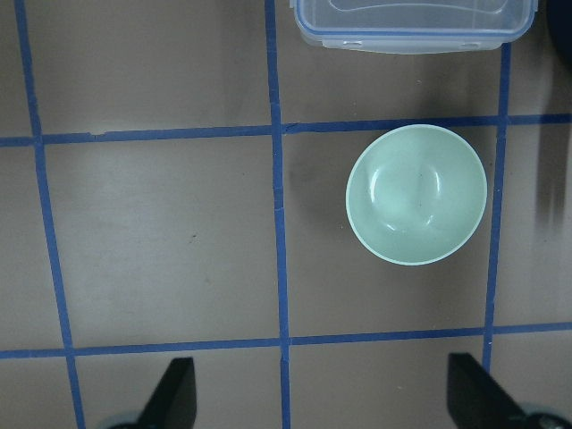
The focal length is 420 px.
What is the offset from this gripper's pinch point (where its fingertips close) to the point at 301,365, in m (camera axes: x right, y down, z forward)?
(0.004, 0.117, 0.321)

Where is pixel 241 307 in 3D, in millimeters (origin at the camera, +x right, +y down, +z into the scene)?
(-52, 105, 466)

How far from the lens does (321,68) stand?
42.0 centimetres

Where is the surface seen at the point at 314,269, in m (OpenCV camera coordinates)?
(0.029, 0.061, 0.461)

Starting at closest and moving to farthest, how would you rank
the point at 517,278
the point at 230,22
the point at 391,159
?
1. the point at 230,22
2. the point at 391,159
3. the point at 517,278

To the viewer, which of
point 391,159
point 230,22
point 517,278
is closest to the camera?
point 230,22

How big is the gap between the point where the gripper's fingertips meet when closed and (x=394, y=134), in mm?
288

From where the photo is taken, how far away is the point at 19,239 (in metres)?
0.441

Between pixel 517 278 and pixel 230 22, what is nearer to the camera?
pixel 230 22

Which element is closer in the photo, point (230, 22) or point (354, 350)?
point (230, 22)

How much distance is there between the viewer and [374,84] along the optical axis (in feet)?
1.396

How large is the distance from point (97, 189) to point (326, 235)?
247 mm

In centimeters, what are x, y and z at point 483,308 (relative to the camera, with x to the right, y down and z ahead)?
(22.5, 10.8, 47.6)

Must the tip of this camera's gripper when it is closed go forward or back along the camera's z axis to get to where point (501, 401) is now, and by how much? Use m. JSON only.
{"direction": "back", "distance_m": 0.048}

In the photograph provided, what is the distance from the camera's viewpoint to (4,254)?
44.3 centimetres

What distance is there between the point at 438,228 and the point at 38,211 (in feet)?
1.374

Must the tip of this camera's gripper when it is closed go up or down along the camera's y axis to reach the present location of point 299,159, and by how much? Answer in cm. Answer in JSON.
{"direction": "up", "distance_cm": 11.5}

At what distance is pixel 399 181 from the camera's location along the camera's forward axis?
17.44 inches

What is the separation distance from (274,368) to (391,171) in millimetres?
260

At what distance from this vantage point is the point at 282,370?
1.582 ft

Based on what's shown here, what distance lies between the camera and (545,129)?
1.440ft

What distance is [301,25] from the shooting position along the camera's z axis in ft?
1.112

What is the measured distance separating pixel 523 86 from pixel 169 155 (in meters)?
0.374

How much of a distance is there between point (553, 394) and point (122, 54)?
0.620m

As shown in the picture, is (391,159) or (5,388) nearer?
(391,159)

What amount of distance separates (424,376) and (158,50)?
1.520 ft

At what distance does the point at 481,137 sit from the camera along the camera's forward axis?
440 mm
